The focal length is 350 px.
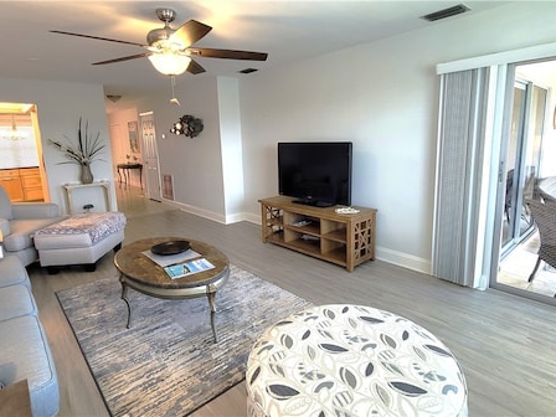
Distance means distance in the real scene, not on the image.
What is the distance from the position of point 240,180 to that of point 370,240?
108 inches

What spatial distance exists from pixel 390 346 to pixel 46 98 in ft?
19.7

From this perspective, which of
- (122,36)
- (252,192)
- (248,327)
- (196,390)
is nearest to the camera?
(196,390)

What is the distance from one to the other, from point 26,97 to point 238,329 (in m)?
5.00

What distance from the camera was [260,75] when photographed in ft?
16.7

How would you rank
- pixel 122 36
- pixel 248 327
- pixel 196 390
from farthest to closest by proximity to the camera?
pixel 122 36 → pixel 248 327 → pixel 196 390

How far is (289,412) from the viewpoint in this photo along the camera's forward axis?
1.21 m

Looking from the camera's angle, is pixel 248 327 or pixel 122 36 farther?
pixel 122 36

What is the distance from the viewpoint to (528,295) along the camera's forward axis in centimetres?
290

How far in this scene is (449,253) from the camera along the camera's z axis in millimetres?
3219

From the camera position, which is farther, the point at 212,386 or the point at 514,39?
the point at 514,39

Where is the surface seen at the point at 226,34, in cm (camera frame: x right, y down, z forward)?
(-48, -161, 321)

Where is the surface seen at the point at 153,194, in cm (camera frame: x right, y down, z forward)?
(-291, -33, 812)

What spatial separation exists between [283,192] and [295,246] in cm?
75

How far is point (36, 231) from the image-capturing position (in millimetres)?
3665

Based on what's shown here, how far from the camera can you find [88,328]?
263cm

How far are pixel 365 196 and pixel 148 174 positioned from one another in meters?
5.94

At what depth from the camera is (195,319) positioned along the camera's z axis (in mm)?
2713

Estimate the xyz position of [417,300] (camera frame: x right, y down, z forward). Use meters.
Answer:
(1.19, 0.79, 2.93)

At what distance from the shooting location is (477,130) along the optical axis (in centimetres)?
291

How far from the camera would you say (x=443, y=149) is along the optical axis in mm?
3127

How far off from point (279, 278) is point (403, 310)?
4.04ft
